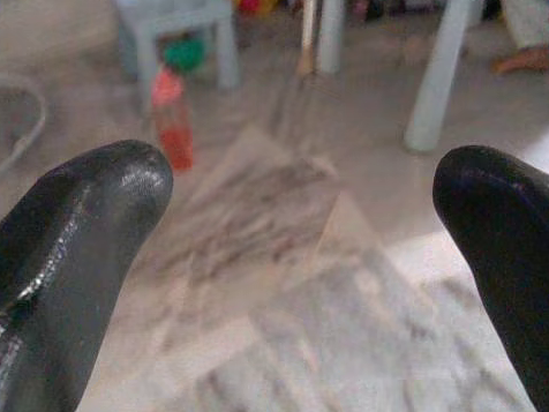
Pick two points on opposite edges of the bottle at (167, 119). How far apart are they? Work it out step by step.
Real span ~ 8.2 cm
Opposite edges: (154, 122), (189, 116)
Span in the image = sqrt((189 - 154)**2 + (122 - 116)**2) = 36 px
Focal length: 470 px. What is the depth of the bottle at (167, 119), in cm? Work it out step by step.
Depth = focal length * real span / span in the image = 470 * 8.2 / 36 = 107.1 cm
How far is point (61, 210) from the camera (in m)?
0.066
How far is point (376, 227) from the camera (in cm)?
105.1
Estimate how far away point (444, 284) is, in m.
0.945
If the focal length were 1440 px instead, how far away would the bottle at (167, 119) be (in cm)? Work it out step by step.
Depth = focal length * real span / span in the image = 1440 * 8.2 / 36 = 328.0 cm
